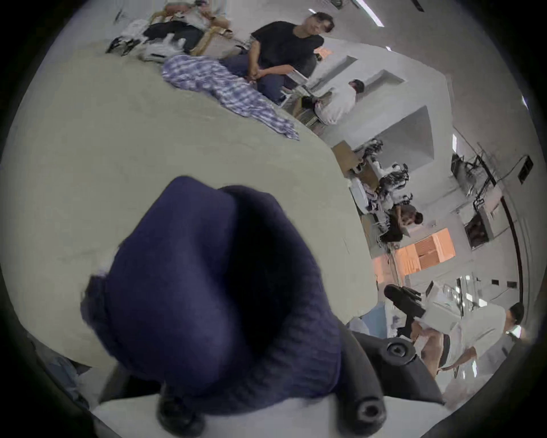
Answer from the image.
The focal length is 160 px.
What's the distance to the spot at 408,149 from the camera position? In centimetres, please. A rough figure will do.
Roughly 325 cm from the viewpoint.

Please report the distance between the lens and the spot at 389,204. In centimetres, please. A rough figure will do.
Estimated at 352 cm.

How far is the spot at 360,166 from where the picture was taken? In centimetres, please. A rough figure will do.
I'd say 377 cm.

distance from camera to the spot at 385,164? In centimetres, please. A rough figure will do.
382 cm, roughly.

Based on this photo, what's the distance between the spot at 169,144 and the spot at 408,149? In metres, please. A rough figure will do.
Best guess: 5.36 m.

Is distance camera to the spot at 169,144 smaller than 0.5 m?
Yes

